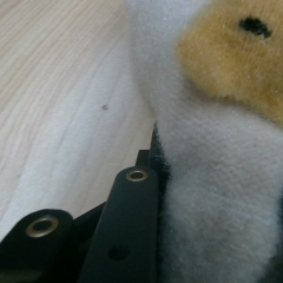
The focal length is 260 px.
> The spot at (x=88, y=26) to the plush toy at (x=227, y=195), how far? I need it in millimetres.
I'd say 171 millimetres.
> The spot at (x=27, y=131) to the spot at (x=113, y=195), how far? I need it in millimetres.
I'd say 110 millimetres.
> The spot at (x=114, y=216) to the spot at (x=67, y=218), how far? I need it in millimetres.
I'd say 13 millimetres.
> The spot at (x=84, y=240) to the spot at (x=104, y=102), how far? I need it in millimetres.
I'd say 111 millimetres.
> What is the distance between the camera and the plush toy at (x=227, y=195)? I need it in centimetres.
6.4 centimetres, roughly.
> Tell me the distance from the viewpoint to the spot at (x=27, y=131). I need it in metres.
Around 0.163 metres.
